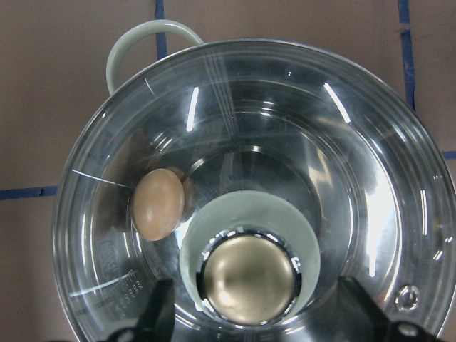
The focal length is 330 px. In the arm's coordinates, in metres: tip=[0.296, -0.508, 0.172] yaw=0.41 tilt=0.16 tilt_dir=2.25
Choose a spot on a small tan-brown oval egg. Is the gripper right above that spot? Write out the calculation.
Small tan-brown oval egg: at (157, 206)
Where the gripper would land: (253, 290)
Offset right in the image ≈ -0.072 m
Offset up in the image ≈ 0.036 m
Image right, in the arm's axes = (cos(yaw), sin(yaw)) = (cos(0.41), sin(0.41)) = (0.917, 0.399)
Image up, in the arm's axes = (-sin(yaw), cos(yaw)) = (-0.399, 0.917)
Move = offset right × image right + offset up × image up = -0.072 × (0.917, 0.399) + 0.036 × (-0.399, 0.917) = (-0.080, 0.004) m
New position = tip + move = (0.296, -0.508) + (-0.080, 0.004) = (0.216, -0.504) m
Length of the move = √((-0.080)² + 0.004²) = 0.080 m
Lined up (within 0.02 m)? 0.080 ≥ 0.02, so no
